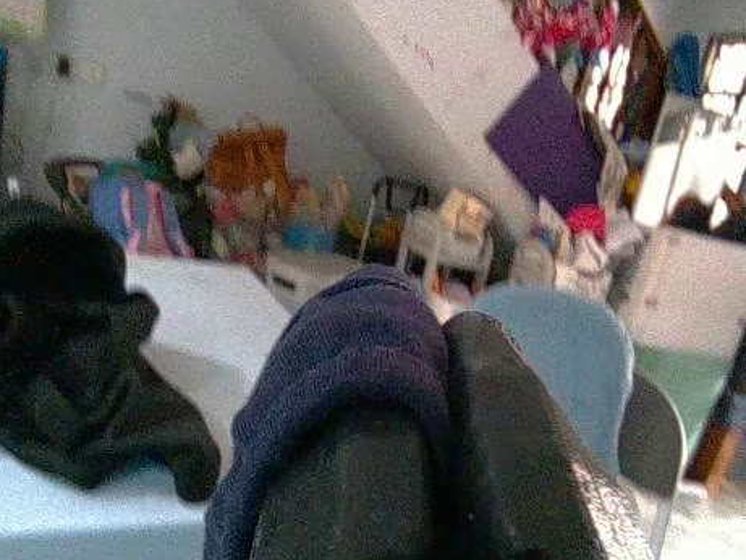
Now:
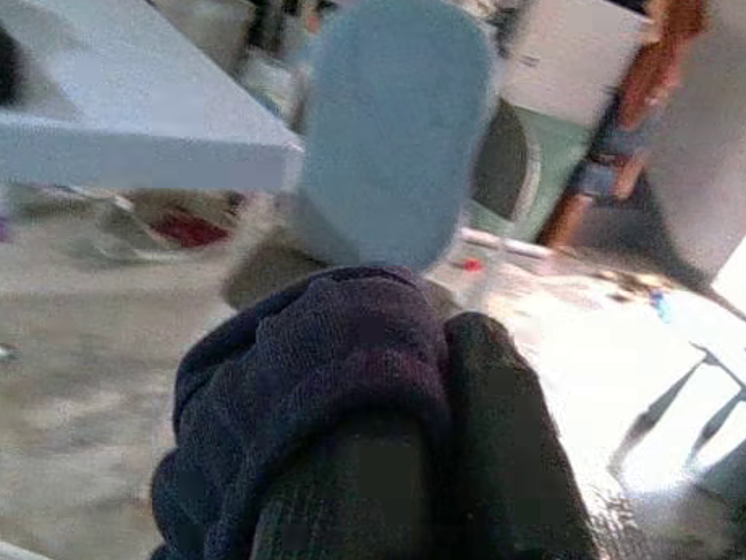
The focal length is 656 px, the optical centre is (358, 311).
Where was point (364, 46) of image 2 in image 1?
hidden
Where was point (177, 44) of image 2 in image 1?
hidden
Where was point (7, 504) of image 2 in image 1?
out of view
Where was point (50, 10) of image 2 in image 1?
[230, 361]
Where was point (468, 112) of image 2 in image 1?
[606, 392]
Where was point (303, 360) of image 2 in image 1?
on the gripper
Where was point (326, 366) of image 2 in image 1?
on the gripper
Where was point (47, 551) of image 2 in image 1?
out of view
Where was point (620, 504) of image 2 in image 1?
on the gripper
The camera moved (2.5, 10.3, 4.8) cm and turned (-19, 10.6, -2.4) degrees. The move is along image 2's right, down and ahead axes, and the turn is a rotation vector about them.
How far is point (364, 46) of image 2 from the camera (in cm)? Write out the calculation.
Match in image 1: hidden, so can't triangulate
Depth: about 102.5 cm
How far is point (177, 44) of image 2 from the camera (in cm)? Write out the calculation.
Match in image 1: hidden, so can't triangulate
Depth: about 67.9 cm
